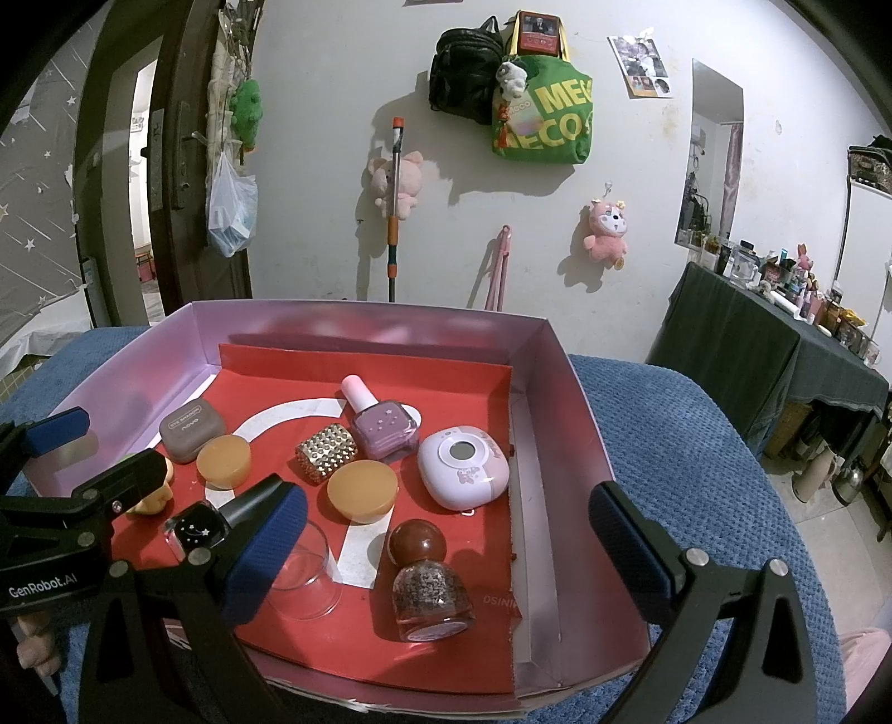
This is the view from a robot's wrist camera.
Please tell me the depth of the blue cloth located at (679, 458) as seen from the camera. Roughly is fine. Spell it out.
=> two hundred twenty-one millimetres
gripper aperture needed for the white round case? Roughly is fine. Spell it out.
=> forty-five millimetres
Camera-wise, the lilac polish bottle or the red liner, which is closer?
=> the red liner
Given the box located at (580, 634) and the white round case, return the one farther from the camera.
=> the white round case
